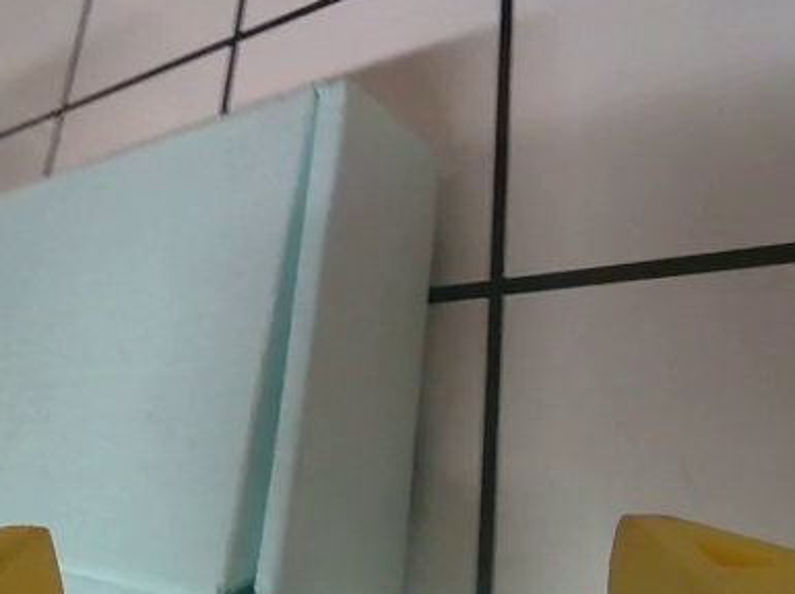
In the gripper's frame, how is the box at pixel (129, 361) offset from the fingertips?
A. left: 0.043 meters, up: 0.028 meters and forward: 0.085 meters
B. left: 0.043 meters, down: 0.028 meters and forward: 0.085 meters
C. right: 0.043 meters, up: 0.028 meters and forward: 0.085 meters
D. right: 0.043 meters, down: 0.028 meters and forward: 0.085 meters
B.
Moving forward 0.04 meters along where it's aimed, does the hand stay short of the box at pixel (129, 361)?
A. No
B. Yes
B.
